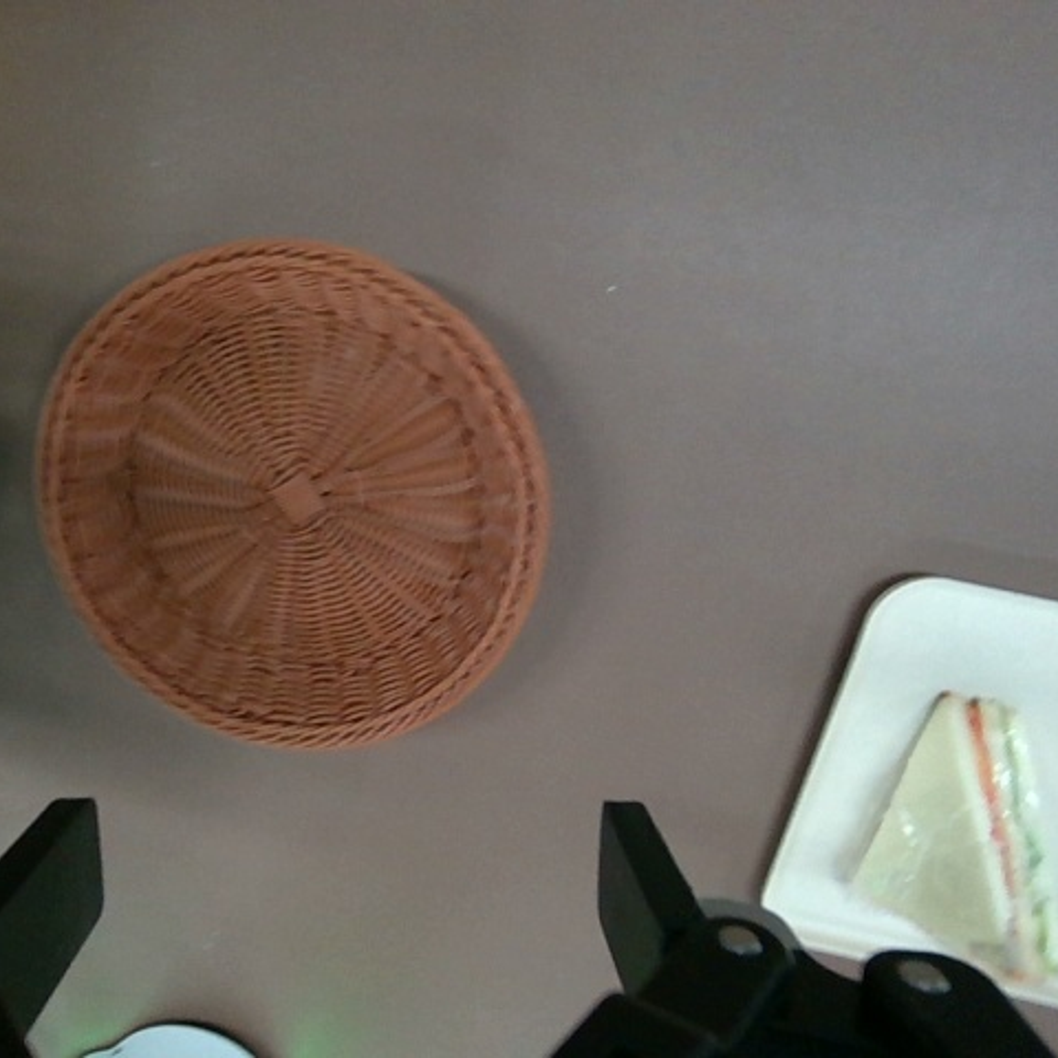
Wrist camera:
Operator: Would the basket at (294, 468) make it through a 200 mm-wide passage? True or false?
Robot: False.
